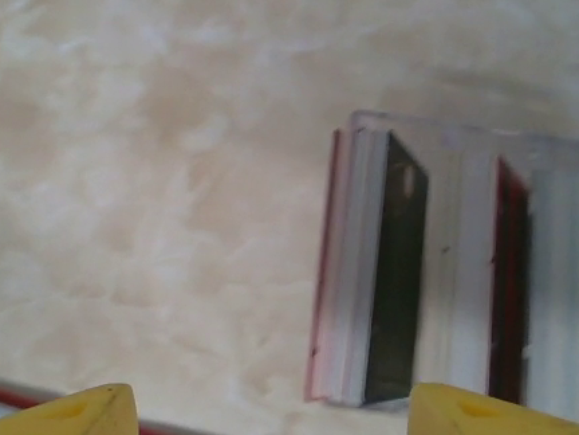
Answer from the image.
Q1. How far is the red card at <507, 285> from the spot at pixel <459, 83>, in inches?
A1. 4.7 inches

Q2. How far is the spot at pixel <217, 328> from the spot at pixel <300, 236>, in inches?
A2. 2.3 inches

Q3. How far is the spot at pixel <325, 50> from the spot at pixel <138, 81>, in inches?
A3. 3.9 inches

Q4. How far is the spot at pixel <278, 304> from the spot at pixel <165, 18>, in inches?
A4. 6.5 inches

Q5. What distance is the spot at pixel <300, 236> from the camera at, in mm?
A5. 248 millimeters

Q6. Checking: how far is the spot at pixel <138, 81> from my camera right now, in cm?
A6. 27.6 centimeters

